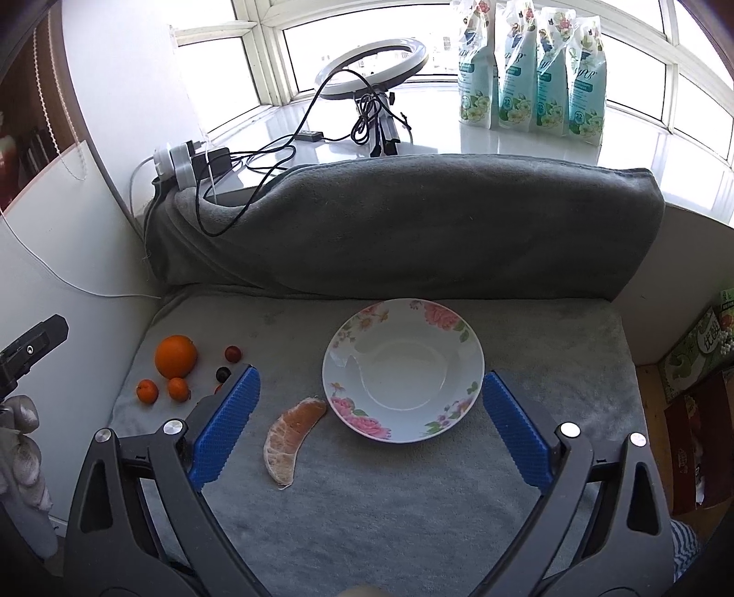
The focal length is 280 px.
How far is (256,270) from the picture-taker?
16.29 inches

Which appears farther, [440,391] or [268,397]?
[268,397]

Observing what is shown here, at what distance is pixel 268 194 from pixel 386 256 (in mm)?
160

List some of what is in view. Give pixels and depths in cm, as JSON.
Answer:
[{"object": "grey cloth", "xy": [367, 505], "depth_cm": 22.4}, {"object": "plate", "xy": [349, 331], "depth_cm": 34.7}, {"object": "peeled orange segment", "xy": [290, 441], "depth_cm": 27.7}]

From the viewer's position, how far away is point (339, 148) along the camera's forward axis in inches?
13.73

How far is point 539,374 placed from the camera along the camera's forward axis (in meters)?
0.285

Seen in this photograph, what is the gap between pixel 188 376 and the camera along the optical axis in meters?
0.364

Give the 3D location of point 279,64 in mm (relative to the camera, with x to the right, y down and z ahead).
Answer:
(-298, -750, 678)

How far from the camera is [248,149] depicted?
18.02 inches

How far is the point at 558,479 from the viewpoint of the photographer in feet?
0.154

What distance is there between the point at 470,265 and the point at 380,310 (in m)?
0.127

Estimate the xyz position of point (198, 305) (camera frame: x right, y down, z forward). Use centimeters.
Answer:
(-32.2, 2.8, 46.3)

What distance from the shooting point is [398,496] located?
22.7 centimetres

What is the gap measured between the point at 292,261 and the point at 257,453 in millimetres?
253

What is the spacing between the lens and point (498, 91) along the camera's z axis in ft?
1.053

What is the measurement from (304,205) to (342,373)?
0.639 feet

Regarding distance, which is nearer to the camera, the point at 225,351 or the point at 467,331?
the point at 467,331

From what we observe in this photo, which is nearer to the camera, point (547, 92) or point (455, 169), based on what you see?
point (455, 169)
